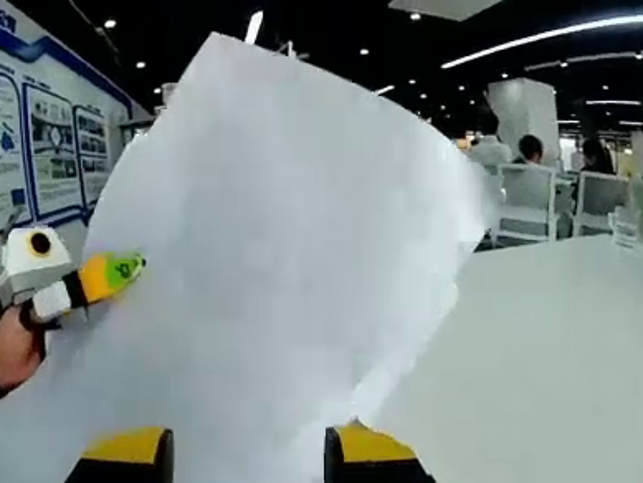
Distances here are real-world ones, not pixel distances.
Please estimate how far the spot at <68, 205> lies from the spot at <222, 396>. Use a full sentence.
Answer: The distance of the spot at <68, 205> from the spot at <222, 396> is about 3.17 metres.
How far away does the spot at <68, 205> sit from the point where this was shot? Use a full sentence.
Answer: From the lens, the spot at <68, 205> is about 2.48 metres away.
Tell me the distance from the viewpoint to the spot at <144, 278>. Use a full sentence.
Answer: The estimated depth of the spot at <144, 278> from the camera is 0.21 metres.
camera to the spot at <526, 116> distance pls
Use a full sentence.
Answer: The distance from the camera to the spot at <526, 116> is 5.11 metres.
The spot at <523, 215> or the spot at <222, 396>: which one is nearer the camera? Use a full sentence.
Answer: Comparing how far the spot at <523, 215> and the spot at <222, 396> are from the camera, the nearer is the spot at <222, 396>.
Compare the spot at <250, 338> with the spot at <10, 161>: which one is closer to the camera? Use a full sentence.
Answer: Between the spot at <250, 338> and the spot at <10, 161>, the one that comes first in depth is the spot at <250, 338>.
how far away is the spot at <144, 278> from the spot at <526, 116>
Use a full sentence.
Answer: The spot at <144, 278> lies at a distance from the spot at <526, 116> of about 6.61 metres.
